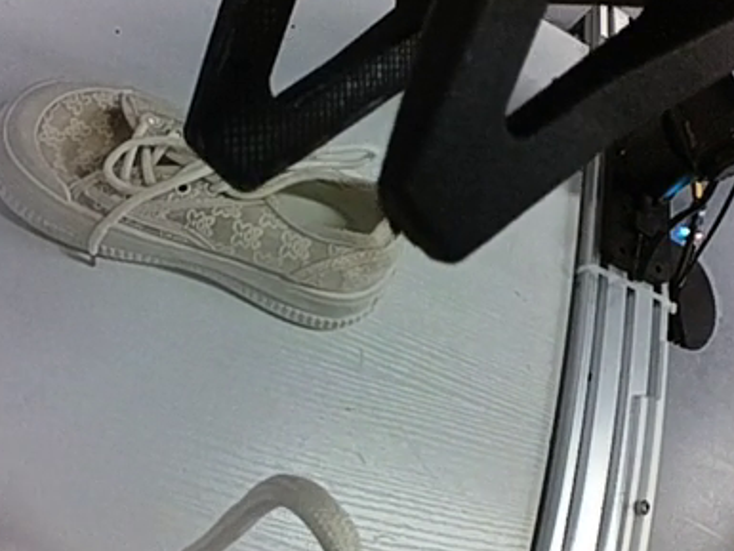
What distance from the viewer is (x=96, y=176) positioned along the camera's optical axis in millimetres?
318

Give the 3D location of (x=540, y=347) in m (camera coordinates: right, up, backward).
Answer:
(0.124, -0.052, -0.452)

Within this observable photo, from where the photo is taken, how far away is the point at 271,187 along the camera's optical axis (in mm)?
338

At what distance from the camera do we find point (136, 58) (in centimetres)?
40.4

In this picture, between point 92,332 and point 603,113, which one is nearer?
point 603,113

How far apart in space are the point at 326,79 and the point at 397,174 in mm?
43

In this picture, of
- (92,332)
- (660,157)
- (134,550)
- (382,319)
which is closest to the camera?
(134,550)

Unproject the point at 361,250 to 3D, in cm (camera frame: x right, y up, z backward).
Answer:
(-0.3, 1.3, -33.5)

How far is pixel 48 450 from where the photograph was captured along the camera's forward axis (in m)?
0.310

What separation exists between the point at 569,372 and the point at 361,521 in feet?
0.622

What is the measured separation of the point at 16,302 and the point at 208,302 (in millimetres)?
113

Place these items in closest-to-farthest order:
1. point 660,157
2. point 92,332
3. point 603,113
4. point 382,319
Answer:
1. point 603,113
2. point 92,332
3. point 382,319
4. point 660,157

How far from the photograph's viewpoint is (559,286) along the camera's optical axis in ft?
1.564

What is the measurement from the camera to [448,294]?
43.6cm

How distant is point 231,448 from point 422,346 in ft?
0.457

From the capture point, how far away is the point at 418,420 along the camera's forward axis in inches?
15.66

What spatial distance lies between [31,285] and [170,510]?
147mm

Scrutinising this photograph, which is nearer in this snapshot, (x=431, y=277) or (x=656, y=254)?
(x=431, y=277)

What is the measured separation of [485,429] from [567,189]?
0.710 ft

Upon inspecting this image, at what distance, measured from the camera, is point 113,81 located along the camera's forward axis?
0.393m

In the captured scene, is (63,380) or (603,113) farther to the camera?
(63,380)

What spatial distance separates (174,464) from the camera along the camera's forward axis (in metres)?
0.334

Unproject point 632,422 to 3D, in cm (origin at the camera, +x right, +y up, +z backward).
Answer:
(19.5, -10.9, -44.4)
